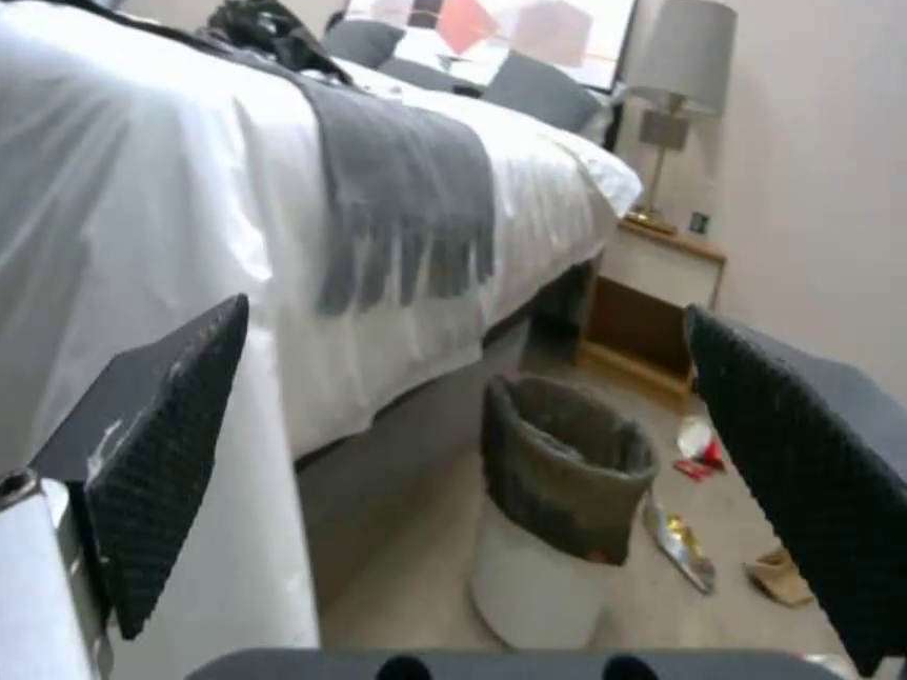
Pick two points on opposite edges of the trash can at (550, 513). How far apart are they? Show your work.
Actual span ≈ 20.2 cm
Edges: (483, 509), (632, 519)
Apparent span = √((632 − 483)² + (519 − 509)²) = 149 px
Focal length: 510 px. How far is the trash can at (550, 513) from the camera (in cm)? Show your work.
Distance from the camera = focal length × actual span ÷ apparent span = 510 × 20.2 ÷ 149 = 69.1 cm
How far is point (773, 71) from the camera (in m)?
1.741
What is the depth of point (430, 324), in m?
0.730
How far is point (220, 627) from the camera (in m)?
0.354
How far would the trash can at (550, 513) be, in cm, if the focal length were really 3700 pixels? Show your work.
Distance from the camera = focal length × actual span ÷ apparent span = 3700 × 20.2 ÷ 149 = 501.6 cm
